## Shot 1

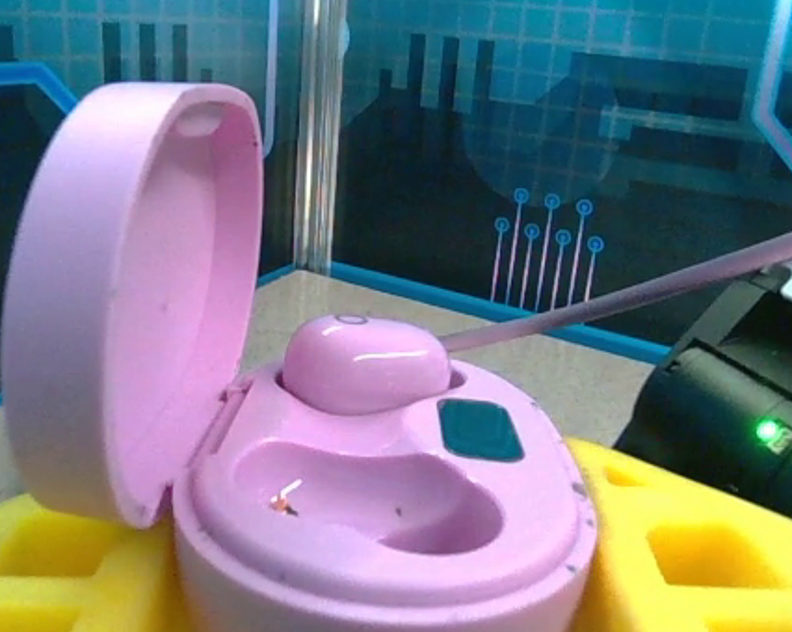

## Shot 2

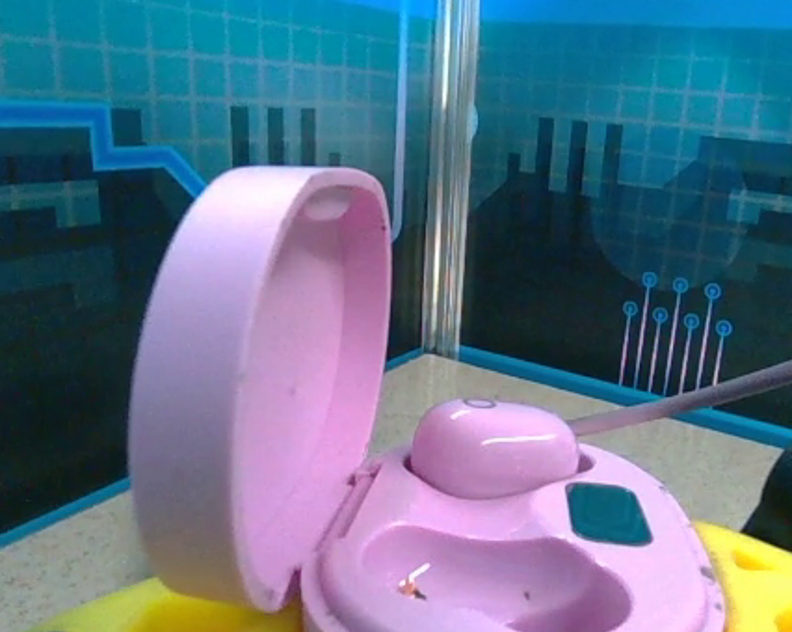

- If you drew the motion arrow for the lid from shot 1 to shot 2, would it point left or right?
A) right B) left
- A) right
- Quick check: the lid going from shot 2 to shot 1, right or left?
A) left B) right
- A) left
